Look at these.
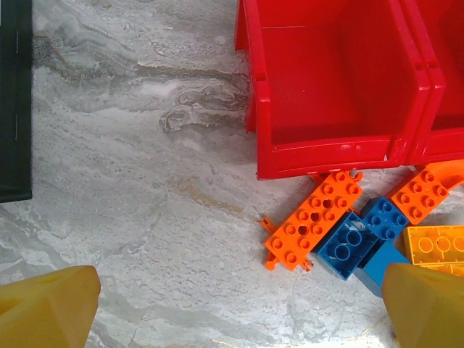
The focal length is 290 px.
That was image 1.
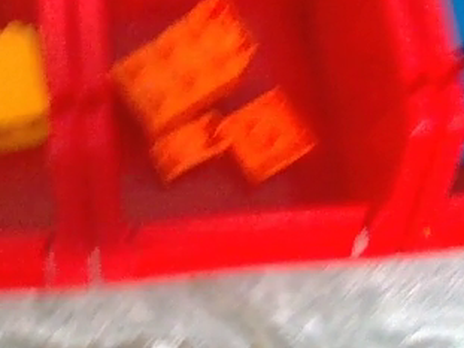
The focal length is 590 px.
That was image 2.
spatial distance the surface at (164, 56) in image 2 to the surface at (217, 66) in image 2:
2.2 cm
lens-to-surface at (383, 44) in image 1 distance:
22.8 cm
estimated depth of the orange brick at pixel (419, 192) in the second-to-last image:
24.9 cm
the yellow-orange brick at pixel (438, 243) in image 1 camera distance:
24.4 cm
